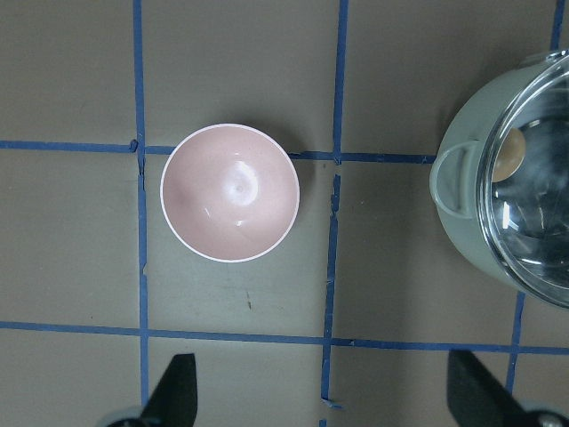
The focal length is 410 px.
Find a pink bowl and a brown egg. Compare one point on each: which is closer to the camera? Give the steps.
Pink bowl: at (229, 191), depth ≈ 50.0 cm
Brown egg: at (510, 156), depth ≈ 41.9 cm
Comparison: 41.9 < 50.0
Closer to the camera: brown egg
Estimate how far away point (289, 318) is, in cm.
52.8
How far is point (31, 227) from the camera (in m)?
0.520
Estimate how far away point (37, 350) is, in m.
0.546
